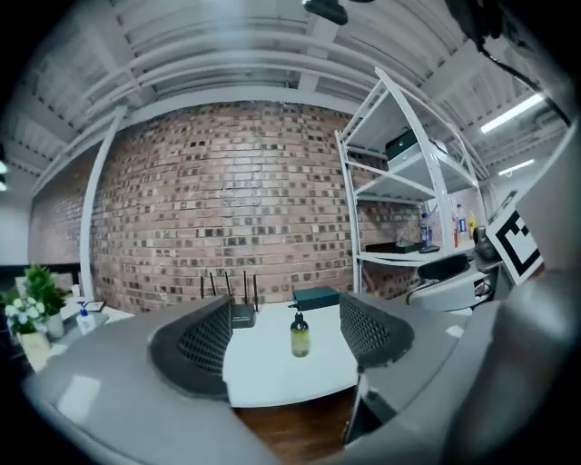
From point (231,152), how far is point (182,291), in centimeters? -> 97.1 cm
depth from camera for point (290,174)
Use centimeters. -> 89.1 cm
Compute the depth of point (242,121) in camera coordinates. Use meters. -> 0.875 m
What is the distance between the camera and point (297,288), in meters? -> 0.812 m
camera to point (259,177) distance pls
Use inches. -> 33.5 in
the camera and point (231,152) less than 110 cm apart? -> Yes
